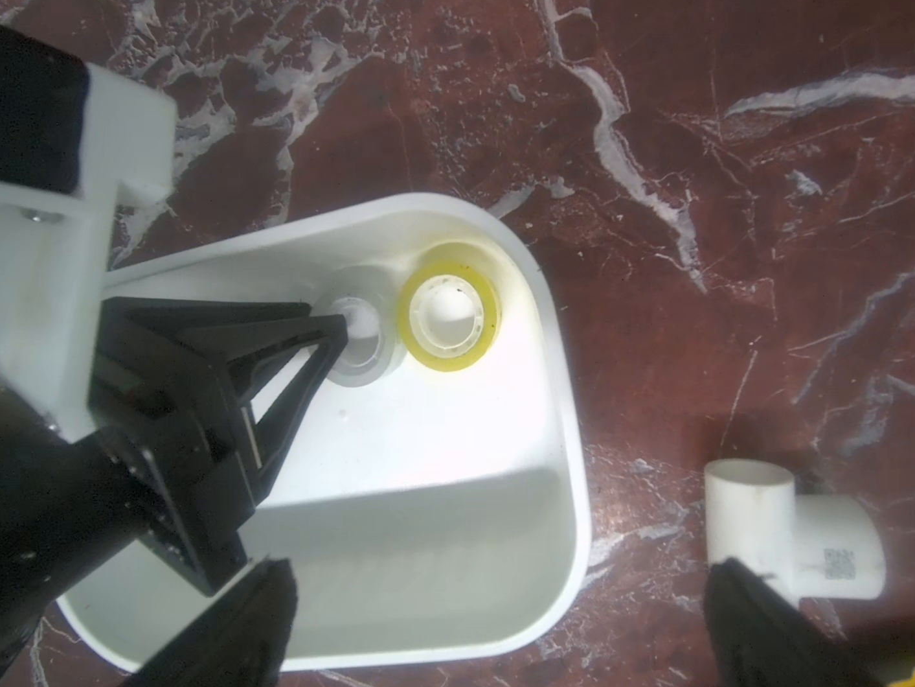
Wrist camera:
> The tape roll at 449,299: lateral and vertical shift needed to align the TCP (centimeters)?
left 2.5; up 0.5
> how far ahead of the gripper tips is the tape roll at 449,299 along its axis
(Unit: centimeters)
13.7
